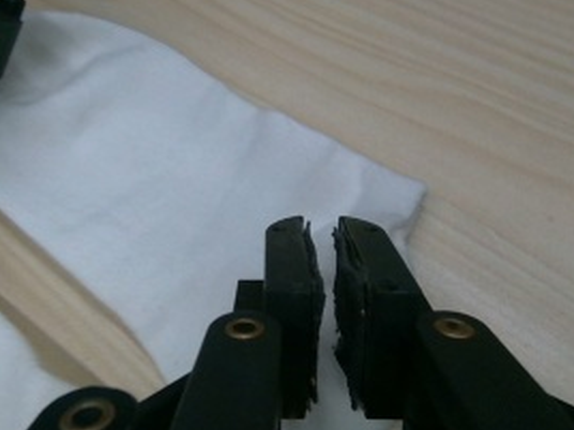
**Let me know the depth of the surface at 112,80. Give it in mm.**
About 176 millimeters from the camera.

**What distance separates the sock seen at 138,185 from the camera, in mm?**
Maybe 153 millimeters.

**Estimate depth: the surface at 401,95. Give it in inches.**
Depth: 6.4 inches.

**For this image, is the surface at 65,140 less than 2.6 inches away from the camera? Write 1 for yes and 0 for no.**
0

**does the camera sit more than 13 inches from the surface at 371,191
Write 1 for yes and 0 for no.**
0

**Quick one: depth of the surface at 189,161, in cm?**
Approximately 15.6 centimeters.

